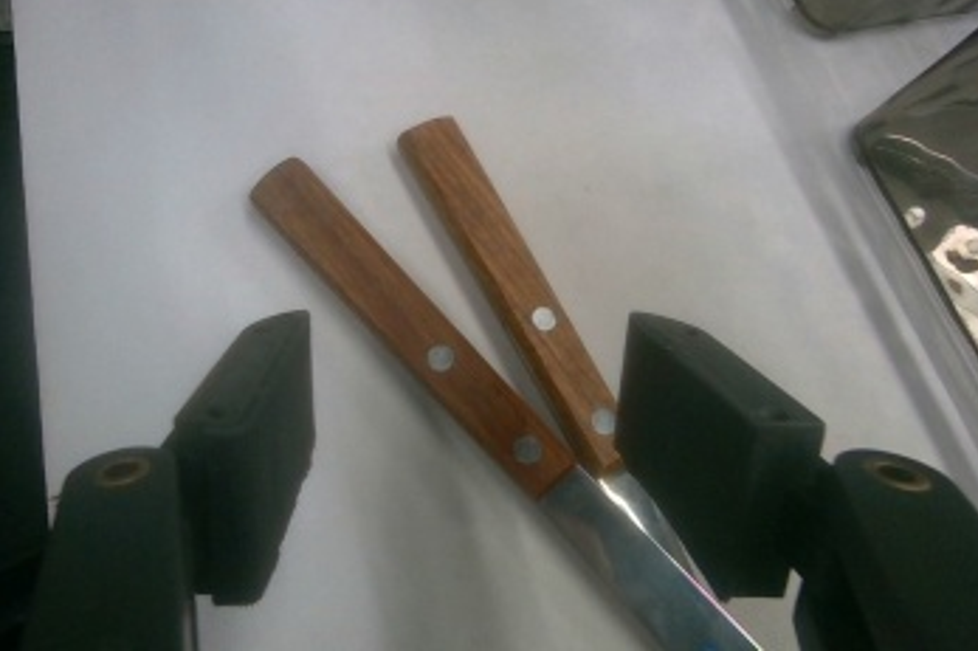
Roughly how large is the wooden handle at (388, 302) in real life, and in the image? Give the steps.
Physical size ≈ 9.6 cm
Opposite edges: (269, 172), (553, 481)
Size in pixels = √((553 − 269)² + (481 − 172)²) = 420 px
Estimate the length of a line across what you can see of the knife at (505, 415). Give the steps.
Physical size ≈ 1.3 cm
Opposite edges: (479, 440), (522, 400)
Size in pixels = √((522 − 479)² + (440 − 400)²) = 59 px
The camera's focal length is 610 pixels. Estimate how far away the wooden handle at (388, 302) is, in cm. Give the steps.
Distance = focal length × physical size ÷ size in pixels = 610 × 9.6 ÷ 420 = 13.9 cm
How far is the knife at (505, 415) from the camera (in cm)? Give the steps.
Distance = focal length × physical size ÷ size in pixels = 610 × 1.3 ÷ 59 = 13.4 cm
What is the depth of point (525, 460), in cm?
13.1
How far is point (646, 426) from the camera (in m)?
0.09
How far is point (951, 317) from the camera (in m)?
0.17
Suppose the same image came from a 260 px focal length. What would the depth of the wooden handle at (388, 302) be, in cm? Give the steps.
Distance = focal length × physical size ÷ size in pixels = 260 × 9.6 ÷ 420 = 5.9 cm
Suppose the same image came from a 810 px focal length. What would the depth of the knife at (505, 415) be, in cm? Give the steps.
Distance = focal length × physical size ÷ size in pixels = 810 × 1.3 ÷ 59 = 17.8 cm
